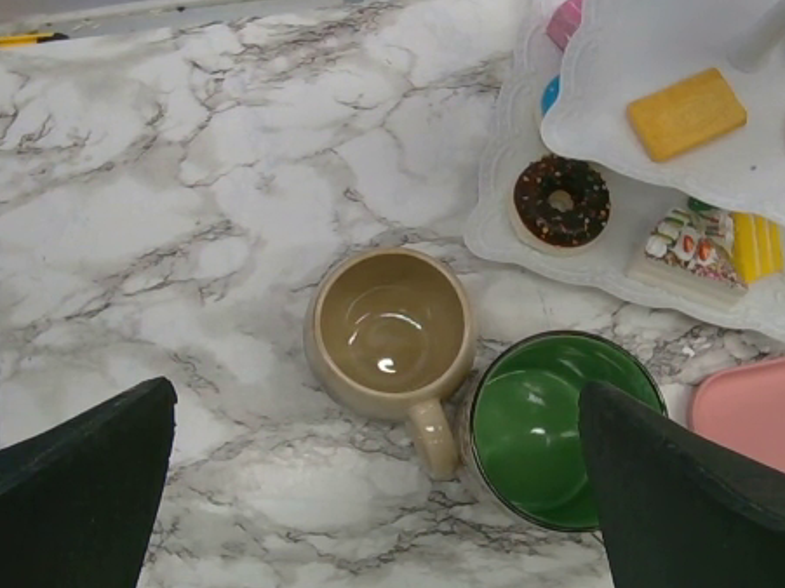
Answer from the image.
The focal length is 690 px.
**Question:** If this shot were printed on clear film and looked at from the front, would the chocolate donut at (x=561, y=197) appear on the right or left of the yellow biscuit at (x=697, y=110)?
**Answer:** Left

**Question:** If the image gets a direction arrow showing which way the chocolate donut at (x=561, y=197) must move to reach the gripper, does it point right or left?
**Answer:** Left

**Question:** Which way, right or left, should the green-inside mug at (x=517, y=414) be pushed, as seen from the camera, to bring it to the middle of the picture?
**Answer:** Left

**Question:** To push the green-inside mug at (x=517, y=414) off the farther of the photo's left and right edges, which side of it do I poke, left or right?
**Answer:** Right

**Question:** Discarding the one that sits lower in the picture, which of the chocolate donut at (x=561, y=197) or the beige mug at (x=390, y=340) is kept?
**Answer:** The chocolate donut

